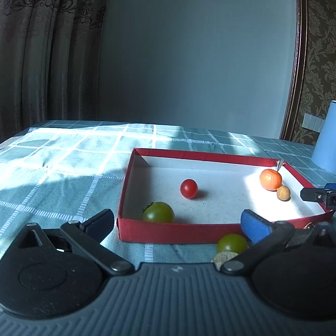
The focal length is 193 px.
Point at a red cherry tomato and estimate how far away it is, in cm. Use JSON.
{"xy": [188, 189], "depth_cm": 26.7}
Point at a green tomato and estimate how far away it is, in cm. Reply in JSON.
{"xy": [158, 212], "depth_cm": 19.6}
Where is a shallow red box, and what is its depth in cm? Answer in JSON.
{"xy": [173, 231], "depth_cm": 18.3}
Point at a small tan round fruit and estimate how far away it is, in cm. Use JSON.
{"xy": [283, 193], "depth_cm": 29.3}
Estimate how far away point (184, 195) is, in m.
0.269
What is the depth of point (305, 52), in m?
0.794
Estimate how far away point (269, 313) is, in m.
0.036
